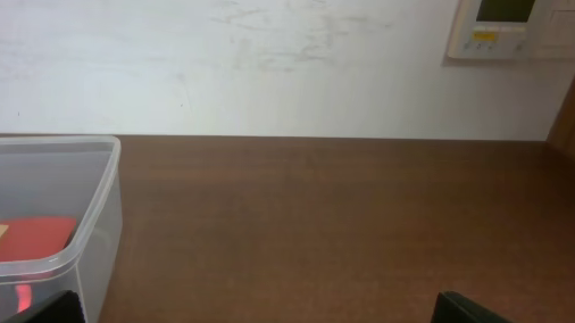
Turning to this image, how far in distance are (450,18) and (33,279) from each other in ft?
2.05

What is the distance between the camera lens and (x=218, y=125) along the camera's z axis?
620 mm

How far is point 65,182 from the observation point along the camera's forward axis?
1.164ft

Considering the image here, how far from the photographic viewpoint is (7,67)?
0.53m

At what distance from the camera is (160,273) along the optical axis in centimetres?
33.2

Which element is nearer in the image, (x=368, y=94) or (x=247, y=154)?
(x=247, y=154)

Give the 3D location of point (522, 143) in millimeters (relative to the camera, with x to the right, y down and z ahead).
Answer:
(419, -31, 699)

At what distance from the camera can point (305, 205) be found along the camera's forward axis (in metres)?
0.46

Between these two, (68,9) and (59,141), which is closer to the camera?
(59,141)

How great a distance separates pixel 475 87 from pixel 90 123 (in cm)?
64.6

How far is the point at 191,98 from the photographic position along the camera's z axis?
1.944 feet

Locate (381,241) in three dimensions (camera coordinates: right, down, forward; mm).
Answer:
(100, 87, 405)

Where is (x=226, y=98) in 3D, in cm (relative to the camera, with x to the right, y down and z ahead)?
(-10.0, -10.3, 60.0)

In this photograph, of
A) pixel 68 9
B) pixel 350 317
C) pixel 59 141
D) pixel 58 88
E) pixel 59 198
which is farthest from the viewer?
pixel 58 88

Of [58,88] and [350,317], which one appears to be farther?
[58,88]

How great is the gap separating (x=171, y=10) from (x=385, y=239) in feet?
1.41

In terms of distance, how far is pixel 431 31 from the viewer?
59.5 cm

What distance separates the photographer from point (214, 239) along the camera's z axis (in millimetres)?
383

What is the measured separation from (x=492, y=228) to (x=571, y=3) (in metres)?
0.39

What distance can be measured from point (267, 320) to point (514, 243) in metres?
0.29

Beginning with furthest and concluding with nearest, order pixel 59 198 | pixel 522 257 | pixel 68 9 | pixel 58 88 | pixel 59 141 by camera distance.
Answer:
pixel 58 88
pixel 68 9
pixel 522 257
pixel 59 198
pixel 59 141

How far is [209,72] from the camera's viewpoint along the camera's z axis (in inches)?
22.75

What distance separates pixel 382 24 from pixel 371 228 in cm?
32.7
